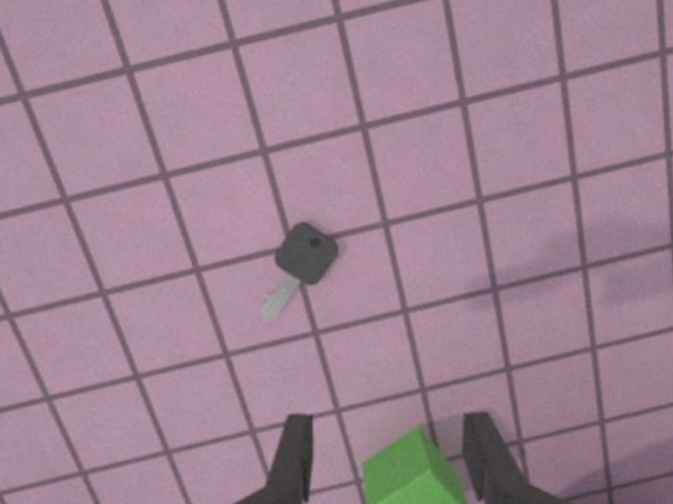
Tell me the distance between the camera and the spot at pixel (x=185, y=167).
[A] 13.9 cm
[B] 19.6 cm
[B]
Tell me the distance between the camera and the cube at (x=414, y=492).
[A] 6.8 cm
[B] 11.7 cm
[C] 20.1 cm
[D] 34.5 cm
[C]
Tell me the distance between the camera and the spot at pixel (x=643, y=35).
[A] 18.8 cm
[B] 12.5 cm
[C] 8.3 cm
[A]
Tell me the distance between the camera and the key at (x=299, y=265).
[A] 20.3 cm
[B] 36.4 cm
[A]
Tell me the distance between the camera and the spot at pixel (x=234, y=413).
[A] 10.8 cm
[B] 22.3 cm
[C] 32.0 cm
[D] 15.5 cm
[B]
Tell me the distance between the camera and the spot at pixel (x=155, y=196).
[A] 136.8 cm
[B] 19.8 cm
[C] 37.7 cm
[D] 71.8 cm
[B]
